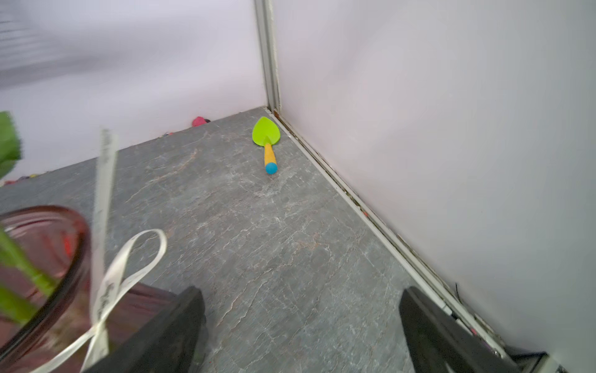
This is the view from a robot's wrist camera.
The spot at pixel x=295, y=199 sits 41.8 cm from the camera.
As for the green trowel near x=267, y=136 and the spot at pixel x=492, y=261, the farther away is the green trowel near x=267, y=136.
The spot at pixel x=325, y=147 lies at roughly 50.9 cm from the camera.
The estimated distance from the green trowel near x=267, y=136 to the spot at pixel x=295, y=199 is 20.4 cm.
